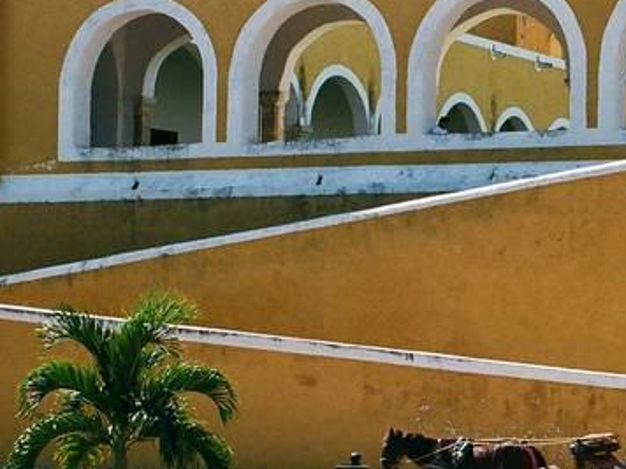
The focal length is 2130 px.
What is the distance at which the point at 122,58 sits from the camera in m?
29.9

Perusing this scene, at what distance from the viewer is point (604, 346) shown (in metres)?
20.2

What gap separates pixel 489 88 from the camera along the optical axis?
126 feet

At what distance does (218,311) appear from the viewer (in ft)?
72.3

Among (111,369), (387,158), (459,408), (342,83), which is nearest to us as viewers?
(111,369)

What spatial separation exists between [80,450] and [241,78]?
1329 cm

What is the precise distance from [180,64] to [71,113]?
6214mm

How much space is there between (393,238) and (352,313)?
2.81ft

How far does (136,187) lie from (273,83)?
8.00ft

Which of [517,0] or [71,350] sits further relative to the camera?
[517,0]

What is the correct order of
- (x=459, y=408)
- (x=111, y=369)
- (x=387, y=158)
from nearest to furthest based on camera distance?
(x=111, y=369) → (x=459, y=408) → (x=387, y=158)

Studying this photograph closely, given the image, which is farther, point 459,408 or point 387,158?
point 387,158

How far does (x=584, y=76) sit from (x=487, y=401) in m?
7.21

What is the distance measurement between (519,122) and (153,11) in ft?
47.0

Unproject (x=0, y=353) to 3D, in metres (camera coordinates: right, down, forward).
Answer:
(-3.06, 1.17, 21.16)

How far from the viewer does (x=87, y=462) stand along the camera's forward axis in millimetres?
13786

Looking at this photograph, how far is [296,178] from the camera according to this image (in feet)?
84.4

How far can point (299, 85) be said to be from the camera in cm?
3425

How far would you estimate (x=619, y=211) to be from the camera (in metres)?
20.2

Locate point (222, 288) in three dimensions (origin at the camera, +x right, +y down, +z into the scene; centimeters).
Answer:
(-93, 56, 2201)

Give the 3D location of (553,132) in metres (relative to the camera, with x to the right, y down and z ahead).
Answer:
(2.76, -1.17, 24.44)

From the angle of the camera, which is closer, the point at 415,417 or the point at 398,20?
the point at 415,417

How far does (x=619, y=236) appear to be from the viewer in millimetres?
20160
